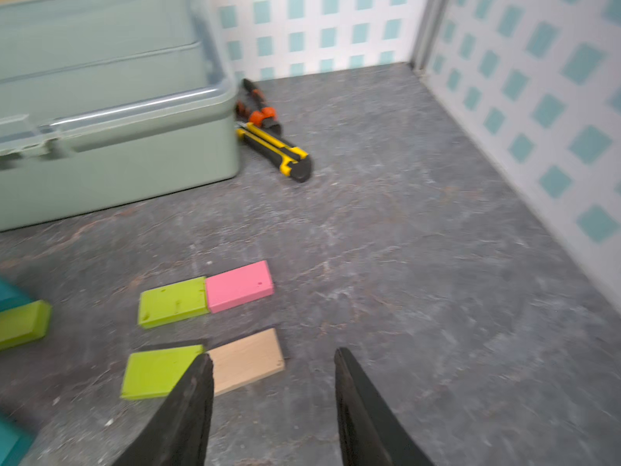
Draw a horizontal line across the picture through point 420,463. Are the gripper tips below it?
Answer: No.
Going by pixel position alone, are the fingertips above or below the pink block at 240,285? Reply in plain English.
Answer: In the frame, the fingertips are below the pink block at 240,285.
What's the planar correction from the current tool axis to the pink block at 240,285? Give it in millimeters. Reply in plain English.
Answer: The alignment correction needed for the pink block at 240,285 in the gripper frame is 31 millimeters left and 66 millimeters down.
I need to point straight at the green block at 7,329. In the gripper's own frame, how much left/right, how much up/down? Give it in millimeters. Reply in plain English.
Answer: In the gripper's own frame, pointing the fingers straight at the green block at 7,329 calls for a shift of 241 millimeters left and 96 millimeters down.
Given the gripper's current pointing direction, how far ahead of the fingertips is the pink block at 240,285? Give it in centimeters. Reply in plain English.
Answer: In the pointing direction, the distance still to close between the jaws and the pink block at 240,285 is 13.0 centimeters.
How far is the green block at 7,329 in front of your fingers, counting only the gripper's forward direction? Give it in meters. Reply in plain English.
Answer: Along the tool axis, the green block at 7,329 sits beyond the tool tip by 0.108 meters.
